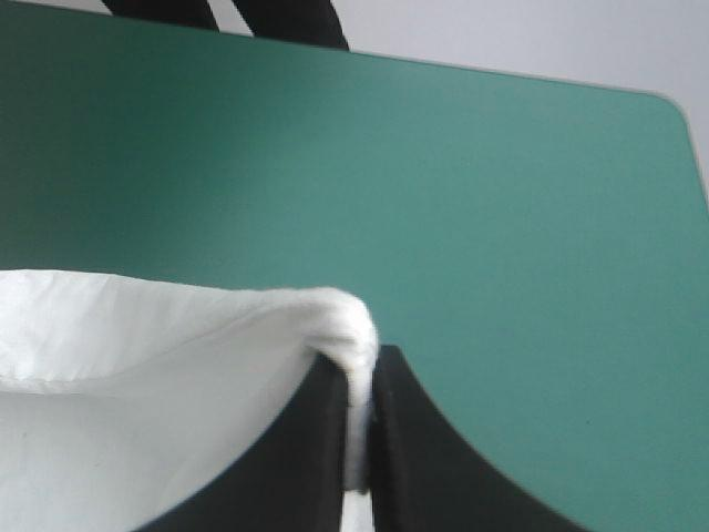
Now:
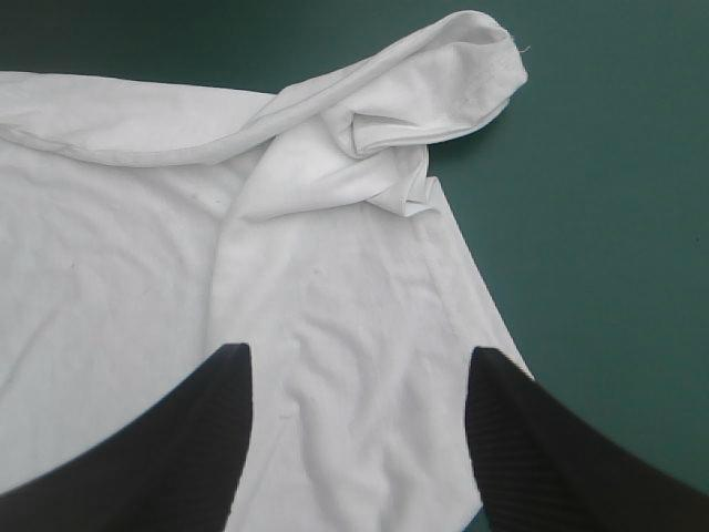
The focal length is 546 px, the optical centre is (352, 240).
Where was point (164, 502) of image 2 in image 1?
on the gripper
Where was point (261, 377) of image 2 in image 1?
out of view
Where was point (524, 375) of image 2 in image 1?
on the gripper
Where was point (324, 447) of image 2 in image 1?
out of view
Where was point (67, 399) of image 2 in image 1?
out of view
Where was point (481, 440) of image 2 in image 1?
on the gripper
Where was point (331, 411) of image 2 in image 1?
out of view
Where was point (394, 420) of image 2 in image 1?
out of view
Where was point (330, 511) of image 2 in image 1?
out of view
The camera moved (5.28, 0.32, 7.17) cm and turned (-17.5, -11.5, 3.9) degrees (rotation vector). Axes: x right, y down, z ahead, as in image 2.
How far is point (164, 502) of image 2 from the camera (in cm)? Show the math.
Same point in image 1: it moves with the camera, so can't triangulate
Depth by eye ~ 7.1 cm
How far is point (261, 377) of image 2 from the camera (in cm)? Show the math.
Same point in image 1: out of view, so can't triangulate
Depth by eye ~ 34.2 cm
